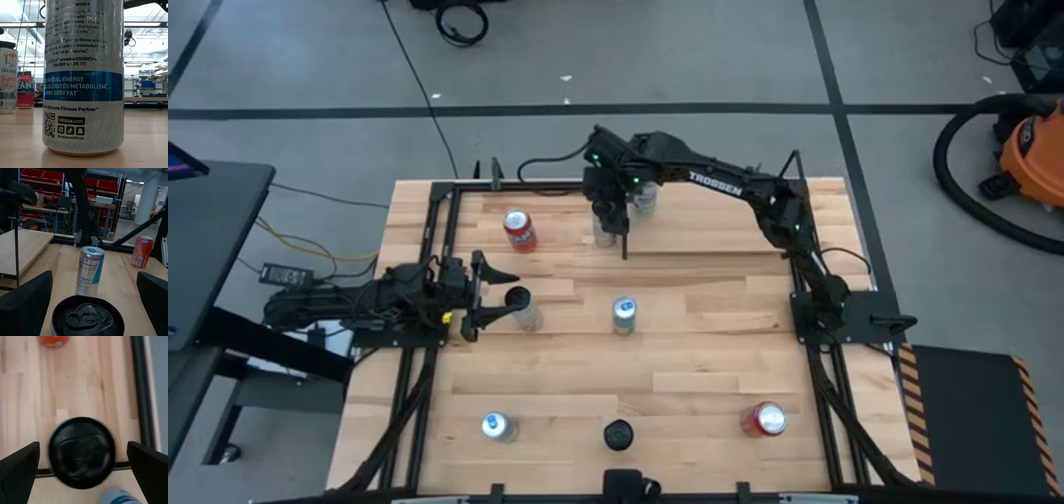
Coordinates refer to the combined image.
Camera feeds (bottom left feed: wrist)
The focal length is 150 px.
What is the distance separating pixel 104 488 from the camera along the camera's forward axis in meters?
0.23

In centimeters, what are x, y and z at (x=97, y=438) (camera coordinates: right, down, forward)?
(2.2, 3.2, 25.8)

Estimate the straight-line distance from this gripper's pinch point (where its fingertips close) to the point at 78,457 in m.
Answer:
0.14

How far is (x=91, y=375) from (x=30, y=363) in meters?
0.11

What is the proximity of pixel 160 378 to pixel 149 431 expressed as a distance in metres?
1.13

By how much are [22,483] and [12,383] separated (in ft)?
0.75

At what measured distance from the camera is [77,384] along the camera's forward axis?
0.28 m

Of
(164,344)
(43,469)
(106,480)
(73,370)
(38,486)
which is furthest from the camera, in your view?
(164,344)

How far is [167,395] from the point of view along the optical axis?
4.093 feet

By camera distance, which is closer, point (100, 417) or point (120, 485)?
point (120, 485)

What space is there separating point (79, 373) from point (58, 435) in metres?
0.12

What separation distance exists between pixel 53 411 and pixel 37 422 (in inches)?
1.34

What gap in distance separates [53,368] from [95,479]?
20.7 centimetres

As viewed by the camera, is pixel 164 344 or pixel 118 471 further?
pixel 164 344

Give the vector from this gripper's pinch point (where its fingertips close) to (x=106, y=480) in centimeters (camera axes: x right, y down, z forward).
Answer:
(3.3, 7.4, 12.3)

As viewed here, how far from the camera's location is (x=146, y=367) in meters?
0.30

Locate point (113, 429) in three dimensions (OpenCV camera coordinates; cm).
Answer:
(5.3, 1.8, 28.8)

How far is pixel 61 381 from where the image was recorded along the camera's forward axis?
0.905 ft

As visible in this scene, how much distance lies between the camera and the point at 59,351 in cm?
28.0

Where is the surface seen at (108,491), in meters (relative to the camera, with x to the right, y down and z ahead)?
(0.037, 0.107, 0.229)

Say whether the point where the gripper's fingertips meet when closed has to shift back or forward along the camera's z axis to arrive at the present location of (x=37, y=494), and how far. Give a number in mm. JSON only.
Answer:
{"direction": "forward", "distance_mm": 99}

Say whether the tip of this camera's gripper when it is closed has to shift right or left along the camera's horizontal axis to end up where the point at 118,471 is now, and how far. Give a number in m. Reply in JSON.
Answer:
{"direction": "right", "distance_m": 0.051}

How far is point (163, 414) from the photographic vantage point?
4.017ft

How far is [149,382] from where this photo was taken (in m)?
0.29

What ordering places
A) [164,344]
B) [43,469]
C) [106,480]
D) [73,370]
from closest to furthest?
1. [106,480]
2. [43,469]
3. [73,370]
4. [164,344]

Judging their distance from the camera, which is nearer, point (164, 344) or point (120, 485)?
point (120, 485)

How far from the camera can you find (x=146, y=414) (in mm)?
289
